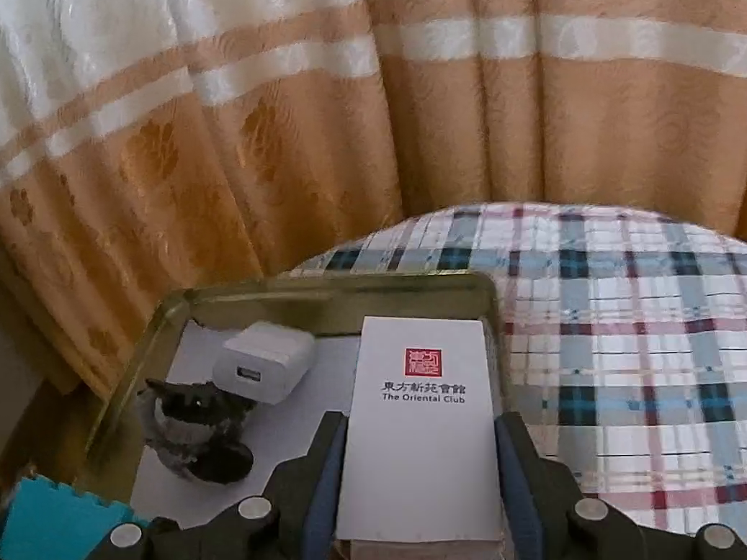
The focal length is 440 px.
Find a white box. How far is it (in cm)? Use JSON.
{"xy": [419, 507], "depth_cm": 9.7}
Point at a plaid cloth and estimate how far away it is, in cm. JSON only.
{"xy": [699, 380], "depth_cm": 21.1}
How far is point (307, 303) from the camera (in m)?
0.255
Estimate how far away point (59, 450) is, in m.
0.901
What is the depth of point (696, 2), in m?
0.215
